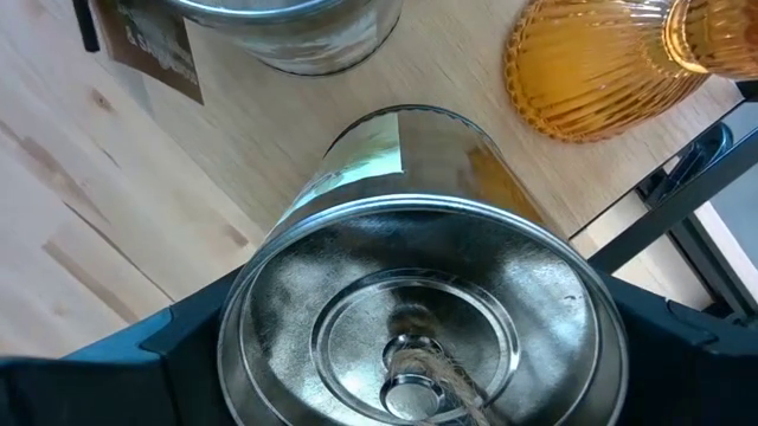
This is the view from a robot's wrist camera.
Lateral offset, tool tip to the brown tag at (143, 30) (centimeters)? Left by 6.5 centimeters.
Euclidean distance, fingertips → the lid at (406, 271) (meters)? ~0.033 meters.
